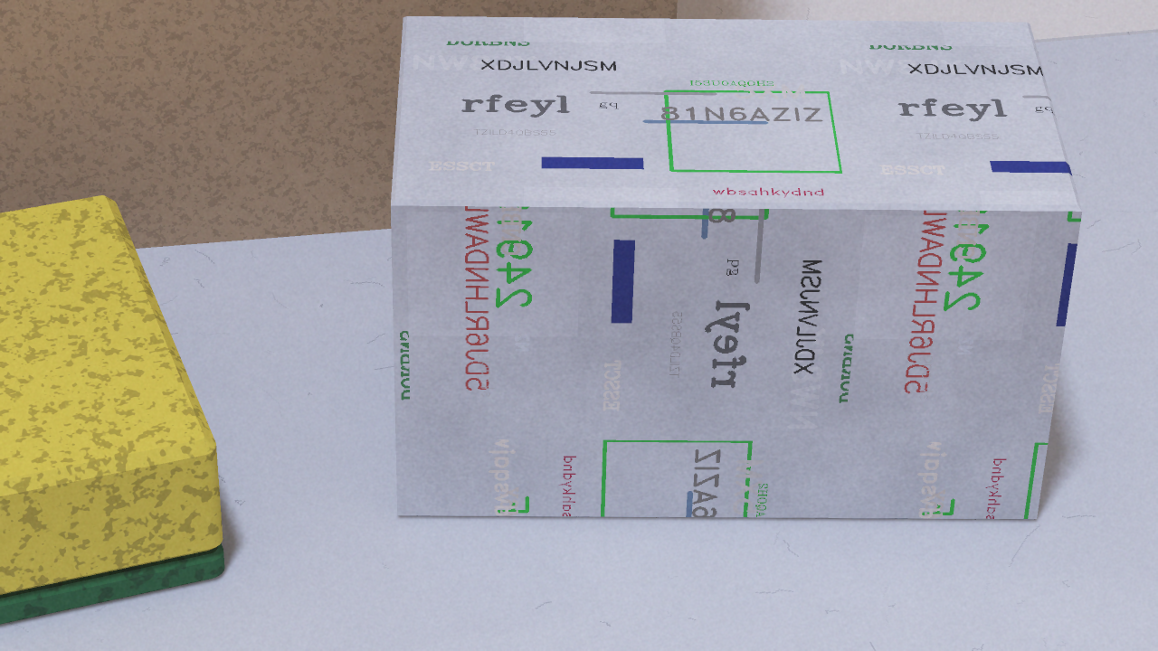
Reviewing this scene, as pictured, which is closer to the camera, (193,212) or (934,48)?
(934,48)

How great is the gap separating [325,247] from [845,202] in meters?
0.150

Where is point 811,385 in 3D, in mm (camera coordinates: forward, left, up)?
(527, -42, -11)

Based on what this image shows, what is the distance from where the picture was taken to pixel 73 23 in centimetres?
58.0

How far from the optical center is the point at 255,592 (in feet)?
1.727

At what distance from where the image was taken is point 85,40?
58.3 centimetres

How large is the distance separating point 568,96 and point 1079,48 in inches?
7.91

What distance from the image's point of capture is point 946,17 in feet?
2.291

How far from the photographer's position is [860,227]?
1.662 feet

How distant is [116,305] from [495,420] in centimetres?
7.6

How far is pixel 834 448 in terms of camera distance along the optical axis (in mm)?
536

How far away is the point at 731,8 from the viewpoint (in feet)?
2.296

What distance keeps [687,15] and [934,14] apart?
60 millimetres

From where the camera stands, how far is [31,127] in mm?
592

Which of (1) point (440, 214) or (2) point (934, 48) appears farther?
(2) point (934, 48)

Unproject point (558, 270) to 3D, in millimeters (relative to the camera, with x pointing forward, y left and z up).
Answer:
(511, 4, 10)

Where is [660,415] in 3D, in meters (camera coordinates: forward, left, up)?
(0.530, -0.015, -0.017)

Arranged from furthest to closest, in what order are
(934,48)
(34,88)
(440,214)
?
(34,88) → (934,48) → (440,214)

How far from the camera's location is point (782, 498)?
54.3cm

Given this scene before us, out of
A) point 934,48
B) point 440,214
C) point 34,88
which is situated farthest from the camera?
point 34,88

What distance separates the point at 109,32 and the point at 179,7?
15mm

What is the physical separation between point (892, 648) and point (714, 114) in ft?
0.334
